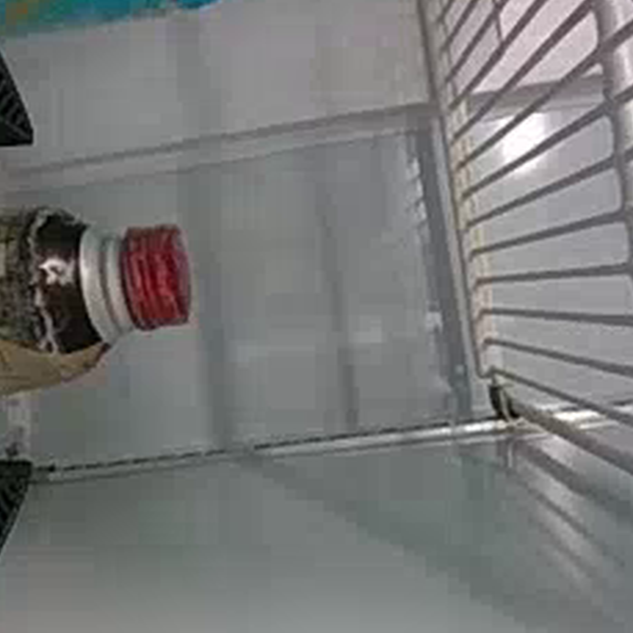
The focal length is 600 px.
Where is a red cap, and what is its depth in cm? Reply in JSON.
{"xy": [158, 291], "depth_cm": 20.6}
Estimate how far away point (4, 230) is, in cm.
20.6
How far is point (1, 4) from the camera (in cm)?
22.3
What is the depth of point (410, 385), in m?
0.379
